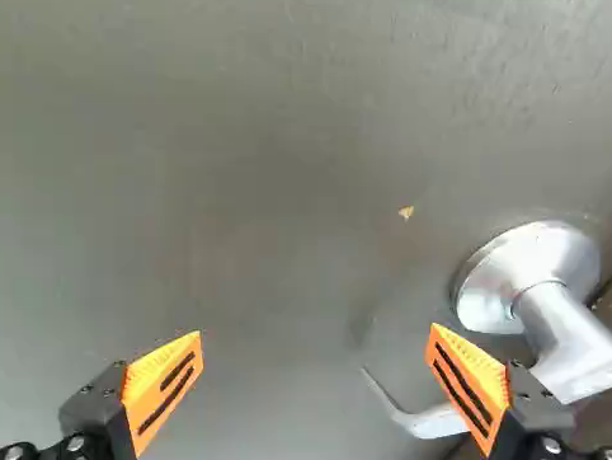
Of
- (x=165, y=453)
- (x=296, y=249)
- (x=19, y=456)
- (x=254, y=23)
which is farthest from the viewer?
(x=165, y=453)

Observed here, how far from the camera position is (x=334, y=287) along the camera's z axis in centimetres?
18.9

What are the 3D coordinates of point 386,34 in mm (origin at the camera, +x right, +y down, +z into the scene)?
(34, -82, 138)

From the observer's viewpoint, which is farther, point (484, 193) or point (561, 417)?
point (484, 193)

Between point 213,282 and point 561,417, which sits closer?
point 561,417

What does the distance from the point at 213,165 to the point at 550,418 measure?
17.9cm

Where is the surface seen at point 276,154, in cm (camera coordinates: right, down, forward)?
(-1.5, -3.6, 15.4)

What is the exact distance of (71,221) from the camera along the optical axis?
0.163 meters

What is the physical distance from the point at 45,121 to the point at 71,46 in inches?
1.41

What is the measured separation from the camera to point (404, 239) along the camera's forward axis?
0.176 meters

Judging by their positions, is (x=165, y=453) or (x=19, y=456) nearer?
(x=19, y=456)

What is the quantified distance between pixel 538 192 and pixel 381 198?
8.8cm

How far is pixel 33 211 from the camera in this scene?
160 millimetres

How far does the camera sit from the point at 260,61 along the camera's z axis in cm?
13.9

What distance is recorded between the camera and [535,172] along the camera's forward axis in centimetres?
16.3

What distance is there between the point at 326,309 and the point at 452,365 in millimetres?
81

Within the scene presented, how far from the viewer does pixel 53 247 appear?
169 mm

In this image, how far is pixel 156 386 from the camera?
0.426 feet

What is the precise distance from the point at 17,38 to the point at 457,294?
0.253 meters

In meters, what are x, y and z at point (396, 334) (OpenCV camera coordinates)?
(0.066, 0.076, 0.209)

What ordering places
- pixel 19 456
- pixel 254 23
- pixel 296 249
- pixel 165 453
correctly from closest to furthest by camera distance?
pixel 19 456 → pixel 254 23 → pixel 296 249 → pixel 165 453

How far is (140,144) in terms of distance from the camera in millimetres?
150

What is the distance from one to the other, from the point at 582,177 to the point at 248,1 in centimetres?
18.7
